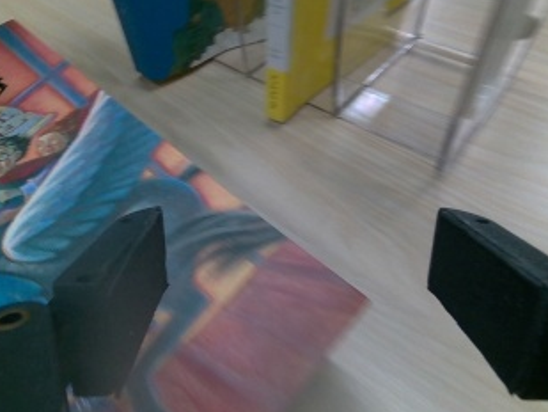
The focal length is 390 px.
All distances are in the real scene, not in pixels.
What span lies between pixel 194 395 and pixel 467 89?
0.551 ft

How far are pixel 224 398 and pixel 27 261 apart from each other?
8.5 cm

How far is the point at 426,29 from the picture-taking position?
0.328 metres

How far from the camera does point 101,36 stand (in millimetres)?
338

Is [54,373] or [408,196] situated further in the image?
[408,196]

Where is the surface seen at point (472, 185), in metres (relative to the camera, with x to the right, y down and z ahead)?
(0.115, -0.012, 0.226)

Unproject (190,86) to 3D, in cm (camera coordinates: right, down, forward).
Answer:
(-6.3, -9.0, 28.9)

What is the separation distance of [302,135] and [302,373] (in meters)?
0.172

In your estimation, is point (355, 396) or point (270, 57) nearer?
point (355, 396)

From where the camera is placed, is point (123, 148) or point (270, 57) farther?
point (270, 57)

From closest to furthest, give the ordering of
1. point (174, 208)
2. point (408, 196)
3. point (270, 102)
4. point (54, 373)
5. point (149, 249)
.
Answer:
point (54, 373) → point (149, 249) → point (174, 208) → point (408, 196) → point (270, 102)

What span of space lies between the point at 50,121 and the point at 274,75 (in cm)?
12.4

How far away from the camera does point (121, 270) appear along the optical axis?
2.77 inches

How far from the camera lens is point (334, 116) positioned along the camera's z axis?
0.867 ft

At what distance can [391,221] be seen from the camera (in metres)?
0.212

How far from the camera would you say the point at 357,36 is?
26.1cm

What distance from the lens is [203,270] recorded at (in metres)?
0.134

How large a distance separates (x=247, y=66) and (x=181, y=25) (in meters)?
0.056

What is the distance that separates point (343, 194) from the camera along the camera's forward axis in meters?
0.224

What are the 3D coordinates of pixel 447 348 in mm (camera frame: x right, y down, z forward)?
(77, 63, 172)

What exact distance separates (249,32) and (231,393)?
11.14 inches

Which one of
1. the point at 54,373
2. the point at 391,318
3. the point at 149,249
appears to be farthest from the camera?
the point at 391,318

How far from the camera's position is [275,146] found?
248mm
